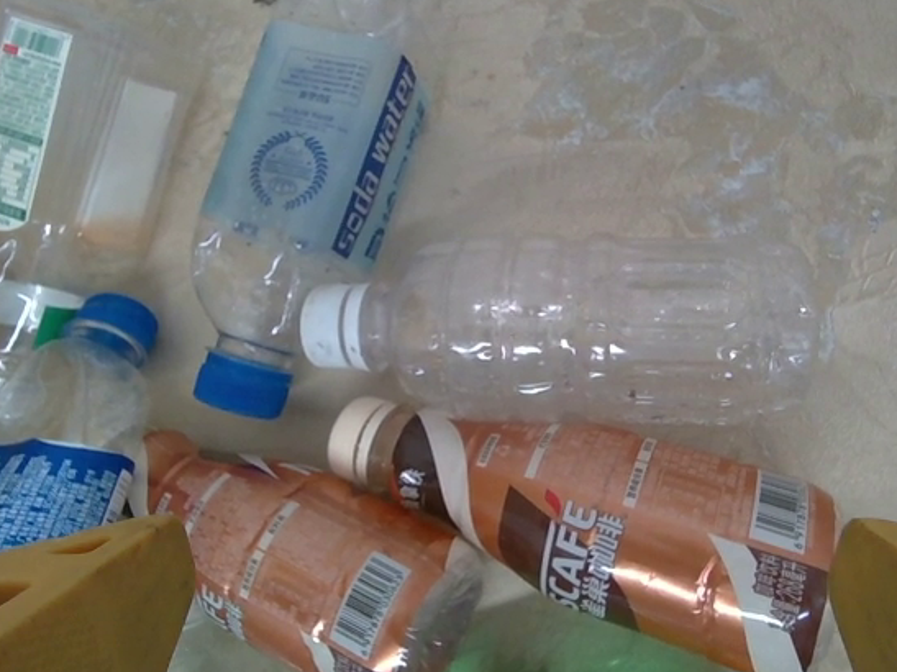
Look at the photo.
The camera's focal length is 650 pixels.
How much must you move, and which ways, to put your fingers on the blue-capped bottle at <325, 127>? Tell me briefly.
7 cm to the left, 3 cm up and 16 cm forward to get there.
